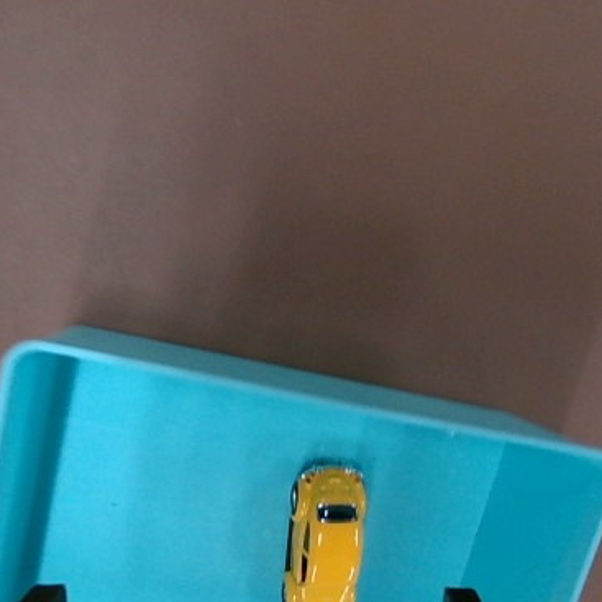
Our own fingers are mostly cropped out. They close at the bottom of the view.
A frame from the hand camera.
Do I correct left or right to get aligned with the yellow beetle car?
Right, judging by the image.
If we only count the gripper's forward direction, how far is the yellow beetle car from the fingertips? I need it in cm.
Around 22.0 cm to go.
Say whether the arm needs to shift left or right to align with the bin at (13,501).
Left, judging by the image.
